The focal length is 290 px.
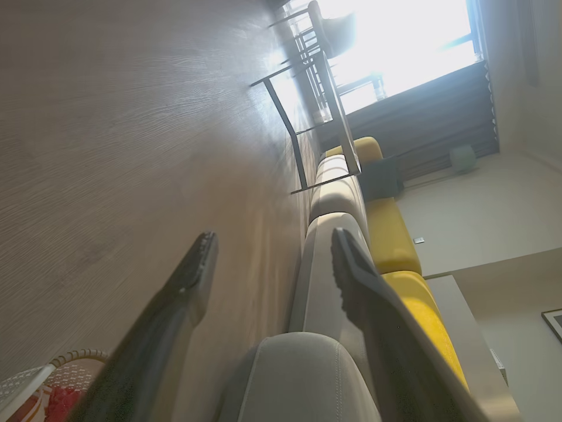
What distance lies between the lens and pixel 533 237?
2281 millimetres

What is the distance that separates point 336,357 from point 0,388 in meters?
0.614

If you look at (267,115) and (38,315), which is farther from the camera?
(267,115)

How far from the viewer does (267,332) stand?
1083 millimetres

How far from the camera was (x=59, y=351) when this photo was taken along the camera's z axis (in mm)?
450

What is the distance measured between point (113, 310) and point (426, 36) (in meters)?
3.804

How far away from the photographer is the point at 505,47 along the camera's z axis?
2905 mm

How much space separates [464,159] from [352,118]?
1411 millimetres

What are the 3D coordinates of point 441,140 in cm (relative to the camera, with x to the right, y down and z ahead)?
(195.8, -86.6, 344.2)

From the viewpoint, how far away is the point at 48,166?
522 millimetres

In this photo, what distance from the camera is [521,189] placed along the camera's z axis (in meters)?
2.841

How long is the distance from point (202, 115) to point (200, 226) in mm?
464

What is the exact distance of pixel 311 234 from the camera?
1707 millimetres

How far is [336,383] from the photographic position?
2.115ft

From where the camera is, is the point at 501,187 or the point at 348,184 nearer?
the point at 348,184

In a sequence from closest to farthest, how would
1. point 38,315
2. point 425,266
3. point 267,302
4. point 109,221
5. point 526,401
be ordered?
1. point 38,315
2. point 109,221
3. point 267,302
4. point 526,401
5. point 425,266

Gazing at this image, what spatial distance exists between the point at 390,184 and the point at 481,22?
1.958 meters

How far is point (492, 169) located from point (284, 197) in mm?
2992

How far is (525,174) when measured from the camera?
3019 mm

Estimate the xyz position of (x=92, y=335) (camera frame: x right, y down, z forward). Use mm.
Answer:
(-336, 221, 507)

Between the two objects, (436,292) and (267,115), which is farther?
(436,292)

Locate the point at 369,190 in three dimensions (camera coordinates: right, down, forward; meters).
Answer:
(0.905, -0.213, 2.954)

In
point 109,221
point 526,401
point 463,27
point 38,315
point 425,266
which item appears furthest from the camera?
point 463,27
